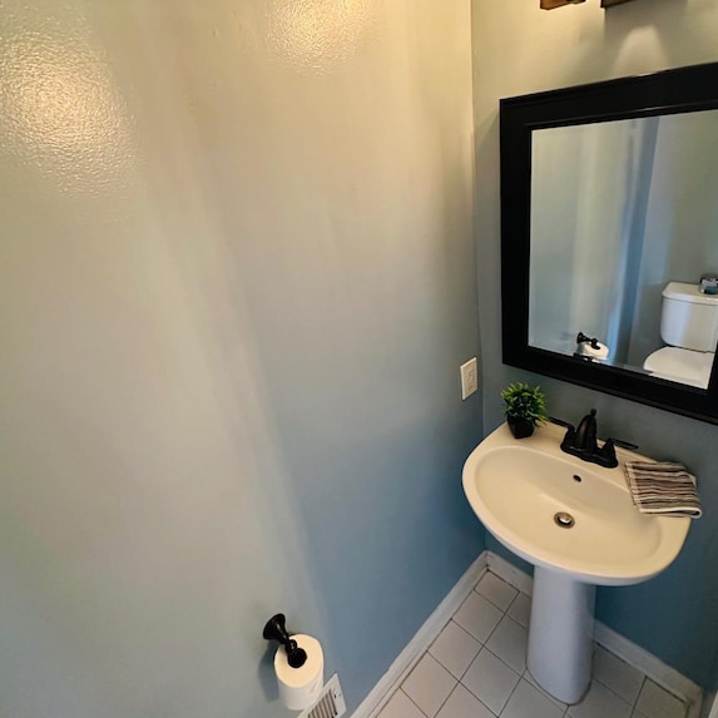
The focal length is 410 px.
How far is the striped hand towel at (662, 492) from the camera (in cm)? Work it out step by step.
Opposite edges: (628, 488), (697, 488)
Actual size ~ 18.4 cm
Size in pixels = 697 - 628 = 69 px
Depth = focal length * actual size / size in pixels = 410 * 18.4 / 69 = 109.3 cm
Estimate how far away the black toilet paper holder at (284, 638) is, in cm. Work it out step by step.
Opposite edges: (270, 618), (298, 668)
Actual size ~ 13.8 cm
Size in pixels = sqrt((298 - 270)**2 + (668 - 618)**2) = 57 px
Depth = focal length * actual size / size in pixels = 410 * 13.8 / 57 = 99.3 cm
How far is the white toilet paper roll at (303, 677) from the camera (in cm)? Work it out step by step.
Opposite edges: (298, 633), (298, 712)
Actual size ~ 18.2 cm
Size in pixels = 712 - 633 = 79 px
Depth = focal length * actual size / size in pixels = 410 * 18.2 / 79 = 94.5 cm
